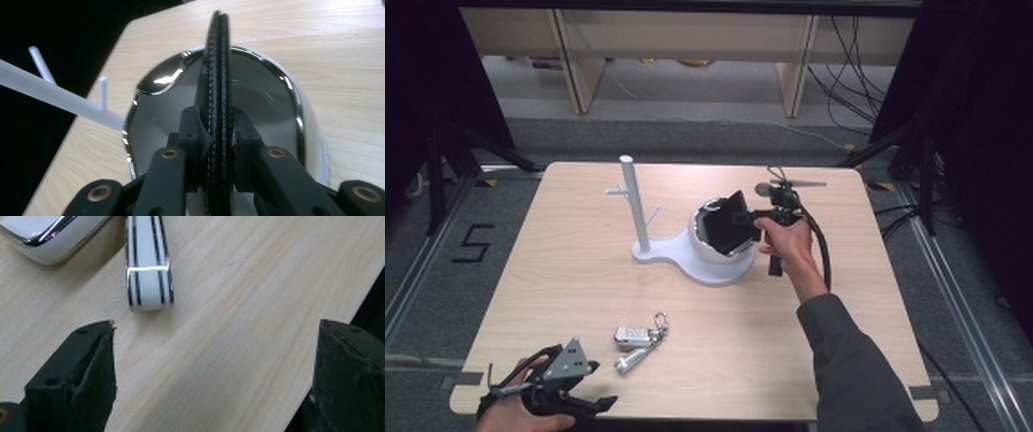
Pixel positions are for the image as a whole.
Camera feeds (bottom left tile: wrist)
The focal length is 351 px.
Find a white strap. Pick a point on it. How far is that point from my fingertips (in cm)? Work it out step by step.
Where the fingertips would meet: pixel (218, 342), depth: about 11.4 cm
White strap: pixel (148, 247), depth: about 14.1 cm
Ahead = object depth - fingertip depth = 14.1 - 11.4 = 2.7 cm
Right of the fingertips: about -2.6 cm
Down from the fingertips: about -3.7 cm
Straight-line distance = sqrt(ahead^2 + right^2 + down^2) = sqrt(2.7^2 + (-2.6)^2 + (-3.7)^2) = 5.3 cm
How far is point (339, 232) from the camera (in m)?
0.172
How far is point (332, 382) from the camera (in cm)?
8.7
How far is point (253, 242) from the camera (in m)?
0.168
